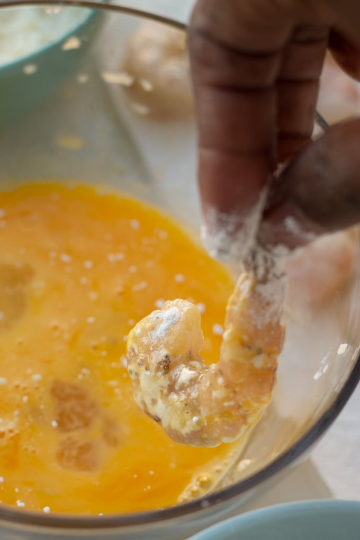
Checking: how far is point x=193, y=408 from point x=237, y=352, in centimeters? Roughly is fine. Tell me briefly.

Approximately 3 cm.

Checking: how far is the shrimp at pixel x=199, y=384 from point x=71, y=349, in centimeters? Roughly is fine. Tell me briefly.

Approximately 10 cm.

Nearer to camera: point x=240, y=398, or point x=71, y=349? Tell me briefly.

Should be point x=240, y=398.

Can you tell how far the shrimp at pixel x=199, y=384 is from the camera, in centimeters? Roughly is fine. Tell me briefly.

That's 29 cm.

